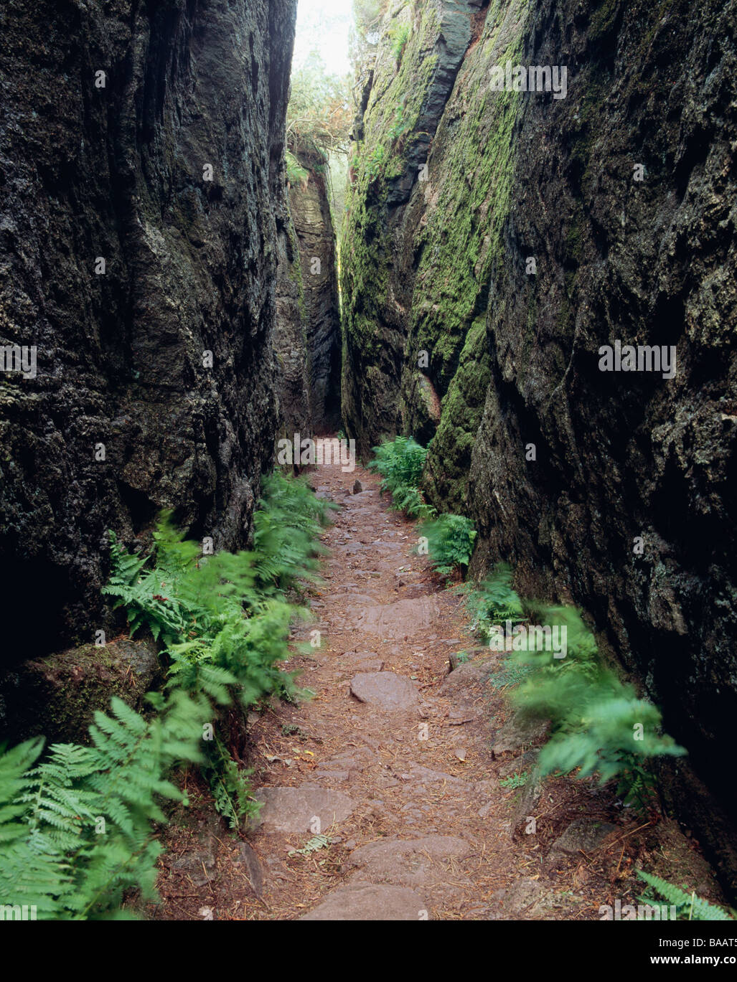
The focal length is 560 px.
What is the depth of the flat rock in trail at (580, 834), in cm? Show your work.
Edges: (551, 849), (617, 827)
True size ≈ 37.8 cm
Apparent size = sqrt((617 - 551)^2 + (849 - 827)^2) = 70 px
Distance from the camera = focal length * true size / apparent size = 560 * 37.8 / 70 = 302.4 cm
